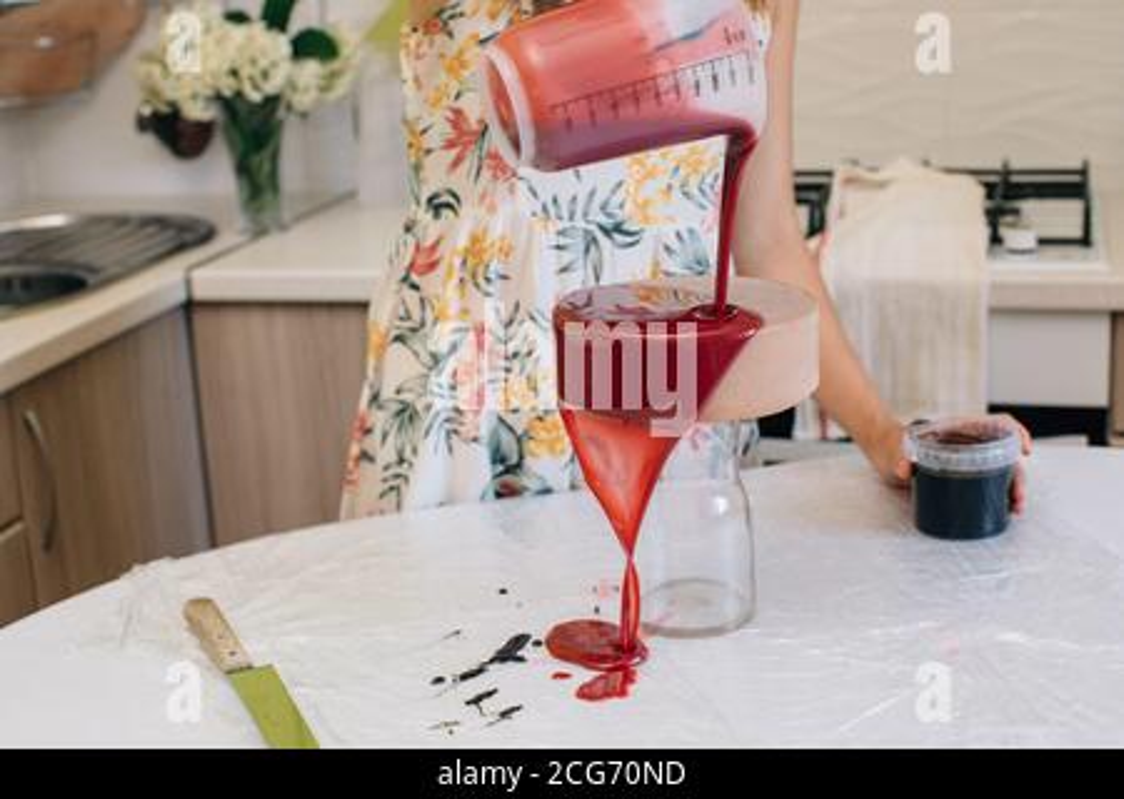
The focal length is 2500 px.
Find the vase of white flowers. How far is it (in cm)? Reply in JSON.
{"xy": [256, 161], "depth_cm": 315.6}
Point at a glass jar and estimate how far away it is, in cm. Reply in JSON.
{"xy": [700, 538], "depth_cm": 193.5}
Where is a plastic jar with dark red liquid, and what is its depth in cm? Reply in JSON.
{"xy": [962, 478], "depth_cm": 199.9}
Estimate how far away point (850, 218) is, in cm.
290.7
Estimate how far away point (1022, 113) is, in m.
3.210
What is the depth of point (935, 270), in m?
2.758
